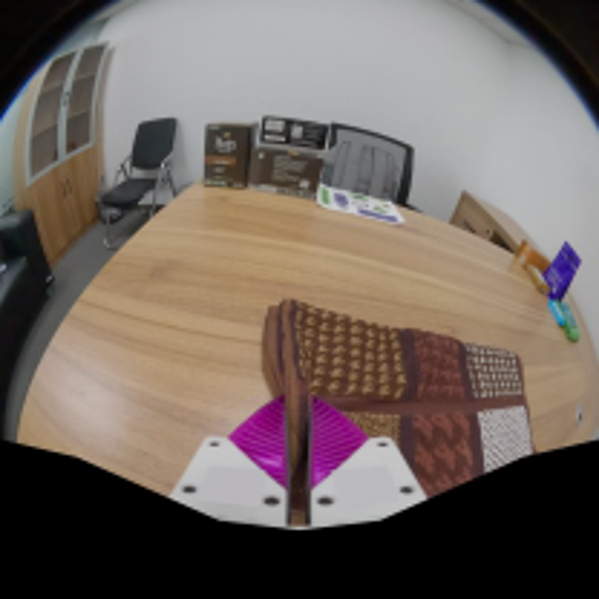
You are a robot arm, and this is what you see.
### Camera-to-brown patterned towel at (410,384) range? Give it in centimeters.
21.0 centimeters.

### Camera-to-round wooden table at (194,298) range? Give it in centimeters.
26.2 centimeters.

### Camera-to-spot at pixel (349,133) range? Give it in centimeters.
92.6 centimeters.

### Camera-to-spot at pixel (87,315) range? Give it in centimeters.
21.4 centimeters.

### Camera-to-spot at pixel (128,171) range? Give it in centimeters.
139.0 centimeters.

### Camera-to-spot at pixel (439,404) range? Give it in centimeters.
19.6 centimeters.

